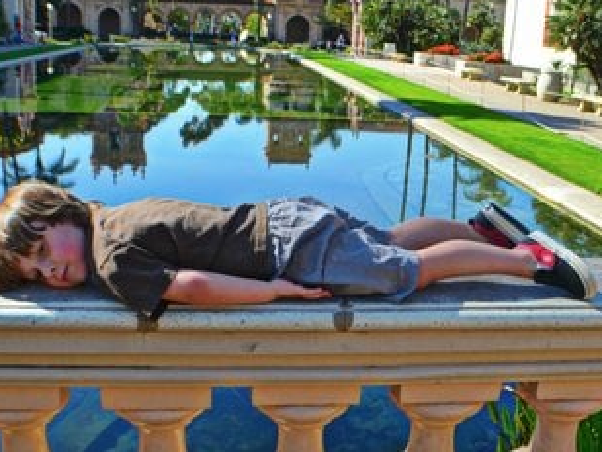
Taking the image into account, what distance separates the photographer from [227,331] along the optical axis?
65.4 inches

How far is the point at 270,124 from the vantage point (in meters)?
18.4

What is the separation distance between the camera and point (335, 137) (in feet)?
54.6

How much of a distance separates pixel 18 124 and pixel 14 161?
4.48m

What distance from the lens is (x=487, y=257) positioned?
2.05m

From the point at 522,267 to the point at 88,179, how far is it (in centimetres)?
1028

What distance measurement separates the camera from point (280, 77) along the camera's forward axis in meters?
34.8

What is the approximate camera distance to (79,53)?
5030 centimetres

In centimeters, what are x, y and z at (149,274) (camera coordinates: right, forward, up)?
(-32, 169, -10)

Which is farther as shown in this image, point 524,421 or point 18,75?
point 18,75

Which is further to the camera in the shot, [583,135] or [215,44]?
[215,44]

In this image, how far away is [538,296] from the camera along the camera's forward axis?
1.86 meters

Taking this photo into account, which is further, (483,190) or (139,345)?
(483,190)

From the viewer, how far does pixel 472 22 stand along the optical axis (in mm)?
56757

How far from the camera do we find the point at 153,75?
107 feet

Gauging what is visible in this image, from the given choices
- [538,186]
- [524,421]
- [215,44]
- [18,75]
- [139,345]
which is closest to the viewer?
[139,345]

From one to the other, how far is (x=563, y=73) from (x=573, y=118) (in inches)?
357

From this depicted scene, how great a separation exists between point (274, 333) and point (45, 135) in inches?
577

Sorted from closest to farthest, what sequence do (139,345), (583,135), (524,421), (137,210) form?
(139,345) < (137,210) < (524,421) < (583,135)

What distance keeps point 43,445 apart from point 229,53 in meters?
58.7

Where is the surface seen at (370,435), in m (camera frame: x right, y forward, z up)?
(0.42, 4.90, -1.26)

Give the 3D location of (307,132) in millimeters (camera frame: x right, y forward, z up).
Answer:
(146, 17541, 2021)

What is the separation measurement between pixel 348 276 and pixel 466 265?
0.34 metres
